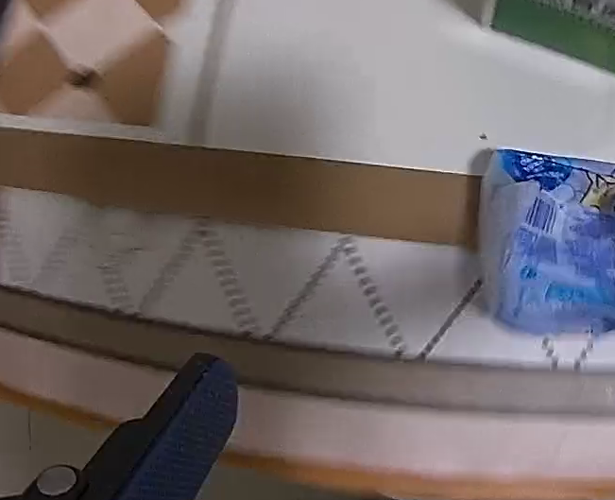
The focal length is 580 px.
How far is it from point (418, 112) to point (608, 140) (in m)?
0.084

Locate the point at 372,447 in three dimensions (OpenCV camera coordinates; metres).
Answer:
(0.024, 0.084, 0.237)

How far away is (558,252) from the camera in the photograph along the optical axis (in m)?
0.206

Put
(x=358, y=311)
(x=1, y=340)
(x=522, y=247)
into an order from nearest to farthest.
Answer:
(x=522, y=247) < (x=358, y=311) < (x=1, y=340)

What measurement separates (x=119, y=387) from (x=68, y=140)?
0.121 m

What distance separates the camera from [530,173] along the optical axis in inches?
8.36

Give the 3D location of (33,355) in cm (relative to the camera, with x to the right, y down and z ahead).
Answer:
(-14.5, 5.6, 27.5)

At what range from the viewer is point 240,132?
25.5 cm

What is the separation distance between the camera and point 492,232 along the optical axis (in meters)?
0.209

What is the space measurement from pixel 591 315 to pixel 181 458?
16.6 cm

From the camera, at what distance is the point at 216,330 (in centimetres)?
25.4

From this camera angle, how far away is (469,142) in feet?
0.766

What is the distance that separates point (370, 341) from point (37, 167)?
0.622ft

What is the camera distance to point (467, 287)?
0.759 ft

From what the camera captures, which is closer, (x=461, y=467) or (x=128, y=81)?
(x=461, y=467)

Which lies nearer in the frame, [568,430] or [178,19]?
[568,430]

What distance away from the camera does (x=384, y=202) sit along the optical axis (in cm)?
24.0

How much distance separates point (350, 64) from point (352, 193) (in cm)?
5.7

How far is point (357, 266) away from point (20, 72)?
0.705 ft

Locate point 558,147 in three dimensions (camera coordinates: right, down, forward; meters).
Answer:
(0.104, -0.042, 0.225)

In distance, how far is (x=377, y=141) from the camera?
242mm

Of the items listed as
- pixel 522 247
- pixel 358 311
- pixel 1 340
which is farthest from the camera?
pixel 1 340

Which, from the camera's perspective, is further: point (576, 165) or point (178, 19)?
point (178, 19)
